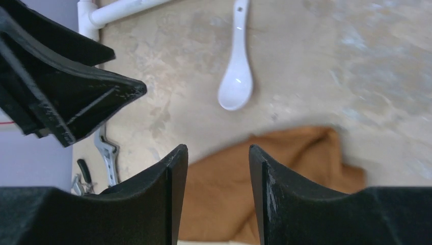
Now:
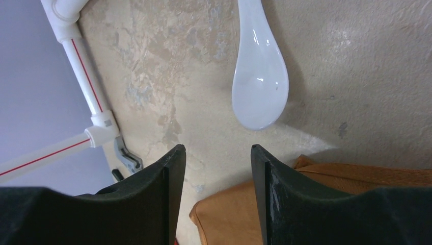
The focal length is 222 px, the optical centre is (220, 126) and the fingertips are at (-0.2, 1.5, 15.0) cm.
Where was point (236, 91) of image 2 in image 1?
[224, 87]
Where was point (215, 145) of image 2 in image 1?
[195, 129]
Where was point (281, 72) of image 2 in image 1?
[249, 81]
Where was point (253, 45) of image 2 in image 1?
[236, 67]
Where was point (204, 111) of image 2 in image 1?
[193, 105]
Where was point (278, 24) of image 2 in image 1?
[251, 59]
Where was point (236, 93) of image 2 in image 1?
[223, 88]
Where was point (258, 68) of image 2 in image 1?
[237, 78]
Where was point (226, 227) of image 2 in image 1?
[193, 190]
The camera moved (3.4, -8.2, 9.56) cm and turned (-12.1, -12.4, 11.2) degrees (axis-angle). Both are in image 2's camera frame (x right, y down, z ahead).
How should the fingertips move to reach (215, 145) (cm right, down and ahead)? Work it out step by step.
Same point in image 1: (195, 129)
Lens distortion: small
With the camera's turn undone = (195, 129) rotated by (12.1, 12.4, -11.2) degrees = (239, 82)
Shift in y = 82 − 145 = -63 px
Pixels from centre = 82 − 126 = -44 px
Depth = (focal length × move down − pixels from centre × move ahead) ÷ shift = (222 × (-8.2) − (-44) × 9.56) ÷ (-63) = (-1820.4 − (-420.64)) ÷ (-63) = -1399.76 ÷ (-63) = 22.2 cm
Right of the camera = (x − centre x) × depth ÷ focal length = (215 − 220) × 22.2 ÷ 222 = -0.5 cm
Down from the camera = (y − centre y) × depth ÷ focal length = (145 − 126) × 22.2 ÷ 222 = 1.9 cm
From the fingertips = (right, down, depth) − fingertips = (-0.5, 1.9, 22.2) − (-0.2, 1.5, 15.0) = (-0.3, 0.4, 7.2) cm
Between the fingers? no
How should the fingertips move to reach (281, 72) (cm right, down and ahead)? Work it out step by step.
Same point in image 1: (249, 81)
Lens distortion: small
With the camera's turn undone = (249, 81) rotated by (12.1, 12.4, -11.2) degrees = (288, 15)
Shift in y = 15 − 72 = -57 px
Pixels from centre = 15 − 126 = -111 px
Depth = (focal length × move down − pixels from centre × move ahead) ÷ shift = (222 × (-8.2) − (-111) × 9.56) ÷ (-57) = (-1820.4 − (-1061.16)) ÷ (-57) = -759.24 ÷ (-57) = 13.3 cm
Right of the camera = (x − centre x) × depth ÷ focal length = (281 − 220) × 13.3 ÷ 222 = 3.7 cm
Down from the camera = (y − centre y) × depth ÷ focal length = (72 − 126) × 13.3 ÷ 222 = -3.2 cm
From the fingertips = (right, down, depth) − fingertips = (3.7, -3.2, 13.3) − (-0.2, 1.5, 15.0) = (3.9, -4.7, -1.7) cm
Between the fingers? no
